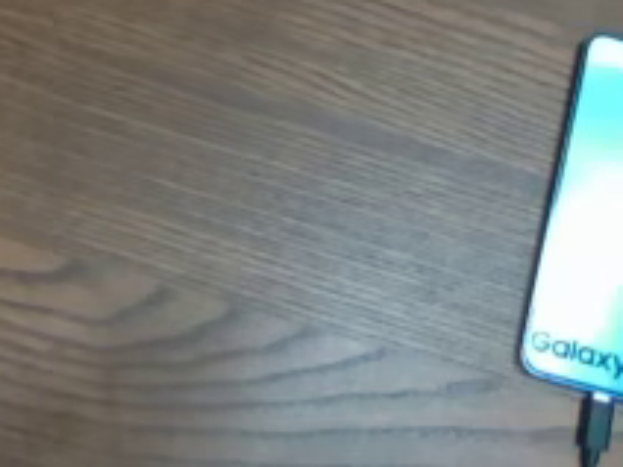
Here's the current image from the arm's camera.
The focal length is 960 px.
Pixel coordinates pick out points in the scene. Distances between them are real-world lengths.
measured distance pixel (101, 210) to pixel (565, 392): 20.9 cm
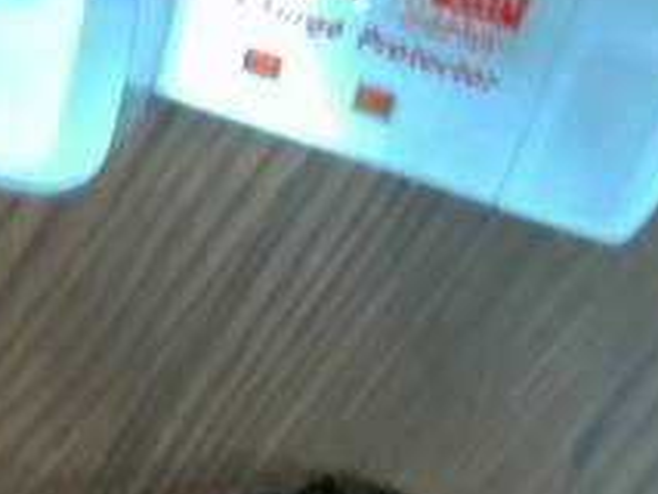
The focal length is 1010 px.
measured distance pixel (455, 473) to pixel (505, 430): 1.8 cm
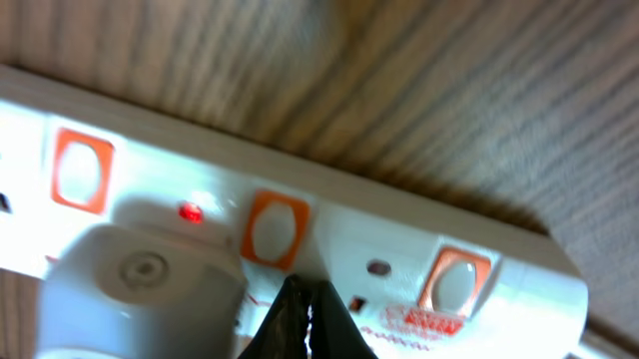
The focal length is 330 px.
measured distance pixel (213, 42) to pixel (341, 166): 5.1 cm
